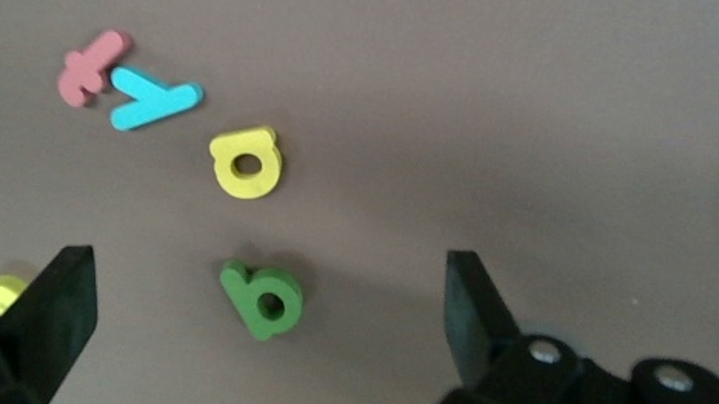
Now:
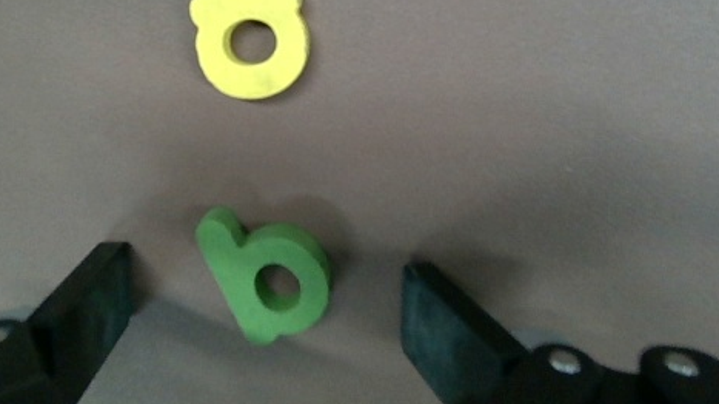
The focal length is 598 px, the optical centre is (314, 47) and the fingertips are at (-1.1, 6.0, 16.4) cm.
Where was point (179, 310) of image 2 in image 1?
[211, 323]
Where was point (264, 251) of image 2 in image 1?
[261, 285]
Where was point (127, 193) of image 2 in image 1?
[175, 255]
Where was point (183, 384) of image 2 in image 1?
[214, 368]
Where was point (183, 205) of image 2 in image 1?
[211, 261]
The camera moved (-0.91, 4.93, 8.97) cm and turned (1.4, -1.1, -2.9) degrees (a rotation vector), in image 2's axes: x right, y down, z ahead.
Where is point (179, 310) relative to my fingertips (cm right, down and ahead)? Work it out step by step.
Match in image 1: (211, 323)
Lens distortion: small
With the camera's turn undone = (211, 323) rotated by (-1.4, 1.1, 2.9) degrees = (207, 335)
Shift in x = 207 - 179 = 28 px
Pixels from centre = 207 - 314 = -107 px
Depth = (focal length * move right - pixels from centre * move ahead) / shift = (598 * (-0.91) - (-107) * 8.97) / 28 = (-544.18 - (-959.79)) / 28 = 415.61 / 28 = 14.8 cm
Right of the camera = (x - centre x) * depth / focal length = (179 - 314) * 14.8 / 598 = -3.3 cm
Down from the camera = (y - centre y) * depth / focal length = (310 - 47) * 14.8 / 598 = 6.5 cm
Offset = (right, down, depth) - fingertips = (-3.3, 6.5, 14.8) - (-1.1, 6.0, 16.4) = (-2.2, 0.5, -1.6) cm
Between the fingers? maybe
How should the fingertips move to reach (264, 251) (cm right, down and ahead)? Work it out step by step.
Match in image 1: (261, 285)
Lens distortion: small
With the camera's turn undone = (261, 285) rotated by (-1.4, 1.1, 2.9) degrees = (260, 299)
Shift in y = 299 - 251 = 48 px
Pixels from centre = 299 - 47 = 252 px
Depth = (focal length * move down - pixels from centre * move ahead) / shift = (598 * 4.93 - 252 * 8.97) / 48 = (2948.14 - 2260.44) / 48 = 687.7 / 48 = 14.3 cm
Right of the camera = (x - centre x) * depth / focal length = (264 - 314) * 14.3 / 598 = -1.2 cm
Down from the camera = (y - centre y) * depth / focal length = (251 - 47) * 14.3 / 598 = 4.9 cm
Offset = (right, down, depth) - fingertips = (-1.2, 4.9, 14.3) - (-1.1, 6.0, 16.4) = (-0.1, -1.1, -2.1) cm
Between the fingers? maybe
